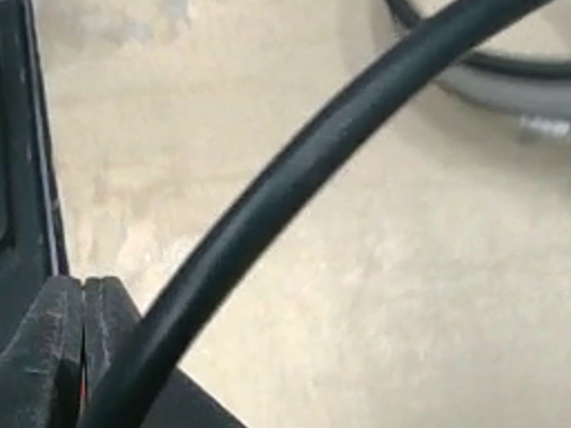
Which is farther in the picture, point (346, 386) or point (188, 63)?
point (188, 63)

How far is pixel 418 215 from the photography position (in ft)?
1.178

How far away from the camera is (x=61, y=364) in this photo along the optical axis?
3.99 inches

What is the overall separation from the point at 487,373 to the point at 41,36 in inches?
9.12

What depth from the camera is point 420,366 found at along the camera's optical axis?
1.096 feet

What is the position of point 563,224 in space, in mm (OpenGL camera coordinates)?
(91, -3, -353)

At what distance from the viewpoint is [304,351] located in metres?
0.339

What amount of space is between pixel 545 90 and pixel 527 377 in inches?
3.67

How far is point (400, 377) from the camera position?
1.090ft

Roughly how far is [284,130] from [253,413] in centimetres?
11.2

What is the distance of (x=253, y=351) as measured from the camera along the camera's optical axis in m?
0.341

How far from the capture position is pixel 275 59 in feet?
1.304

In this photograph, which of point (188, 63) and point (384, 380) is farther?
point (188, 63)

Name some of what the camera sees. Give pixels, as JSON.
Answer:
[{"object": "thin black cable", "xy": [378, 72]}]

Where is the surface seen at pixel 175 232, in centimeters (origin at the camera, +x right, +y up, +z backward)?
(-4.3, -0.7, -36.5)

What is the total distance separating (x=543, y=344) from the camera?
1.095 ft

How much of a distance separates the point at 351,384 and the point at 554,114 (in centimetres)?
11.5
